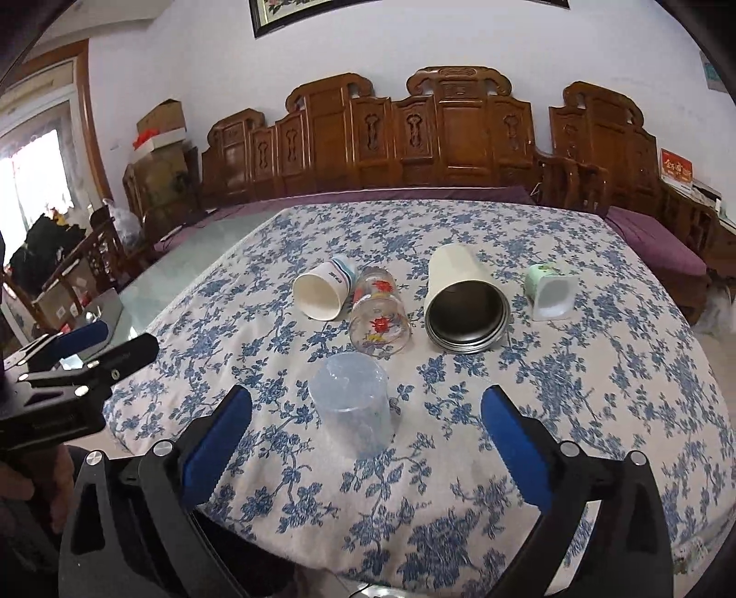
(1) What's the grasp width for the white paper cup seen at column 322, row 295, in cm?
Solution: 8.8
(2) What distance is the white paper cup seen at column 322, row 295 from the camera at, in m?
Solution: 0.364
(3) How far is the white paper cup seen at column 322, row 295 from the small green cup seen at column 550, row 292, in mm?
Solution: 292
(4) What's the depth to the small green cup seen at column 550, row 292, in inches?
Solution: 11.7
